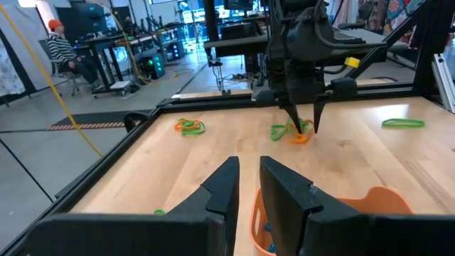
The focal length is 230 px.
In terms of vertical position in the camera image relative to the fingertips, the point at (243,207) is further down.
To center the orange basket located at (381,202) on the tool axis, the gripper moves 6.3 inches to the right and 4.2 inches down.
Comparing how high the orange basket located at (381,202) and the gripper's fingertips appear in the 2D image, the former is lower.
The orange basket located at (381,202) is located 8.9 inches from the end effector's fingertips.
